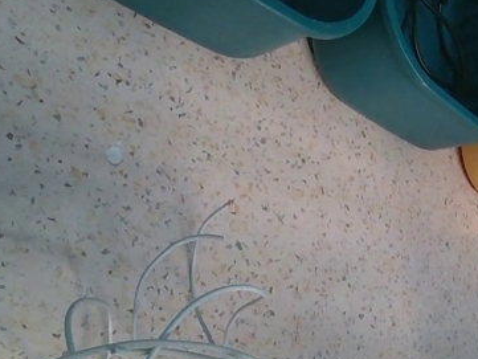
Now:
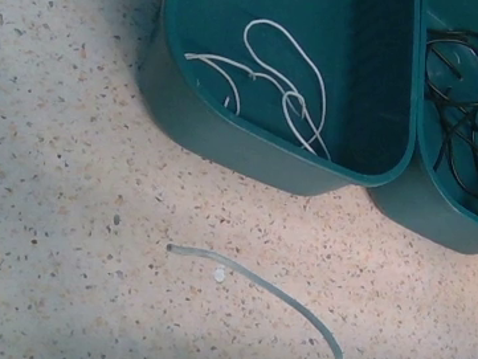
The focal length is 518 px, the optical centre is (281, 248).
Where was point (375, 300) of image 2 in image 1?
[319, 197]
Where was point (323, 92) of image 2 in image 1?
out of view
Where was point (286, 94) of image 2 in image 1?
out of view
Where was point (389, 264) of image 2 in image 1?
[338, 155]
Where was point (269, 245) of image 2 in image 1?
[185, 120]
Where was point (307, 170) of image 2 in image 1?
[235, 6]
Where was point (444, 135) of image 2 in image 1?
[407, 5]
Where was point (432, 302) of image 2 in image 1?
[384, 204]
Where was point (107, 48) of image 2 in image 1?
out of view
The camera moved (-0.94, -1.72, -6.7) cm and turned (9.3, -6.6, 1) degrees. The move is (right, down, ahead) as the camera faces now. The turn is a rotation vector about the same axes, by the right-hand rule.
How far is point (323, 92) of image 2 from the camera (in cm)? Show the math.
Same point in image 1: out of view, so can't triangulate
Depth ≈ 36.3 cm
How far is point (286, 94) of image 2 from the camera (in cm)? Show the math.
Same point in image 1: out of view, so can't triangulate
Depth ≈ 34.6 cm
